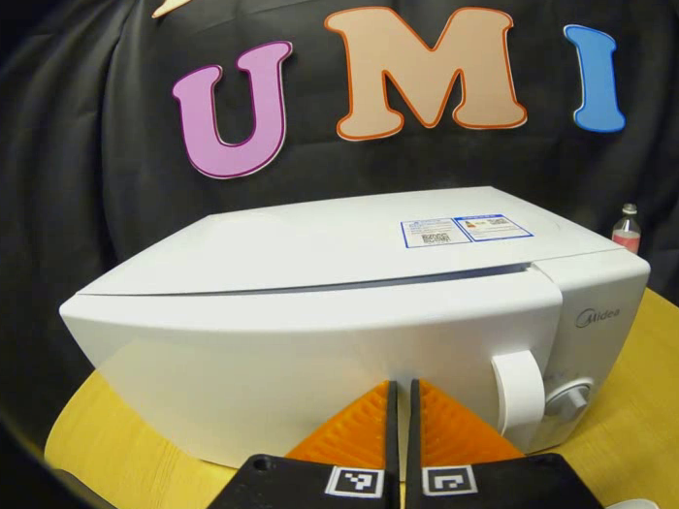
Prompt: Tell me how far into the scene the point at (648, 223) sits, measured from the camera. Answer in meters. Round it.
Response: approx. 0.43 metres

Prompt: Let me know the depth of the point at (363, 476). Answer in meters. Round it.
Response: approx. 0.06 metres

Prompt: What depth would a depth sensor at the camera report for the point at (312, 110)? Answer in meters. Round it.
Response: approx. 0.50 metres

Prompt: Nearer to camera: the point at (564, 275), or the point at (289, 440)?
Response: the point at (564, 275)

Prompt: Is the point at (319, 385) or the point at (277, 159) the nearer one?
Response: the point at (319, 385)

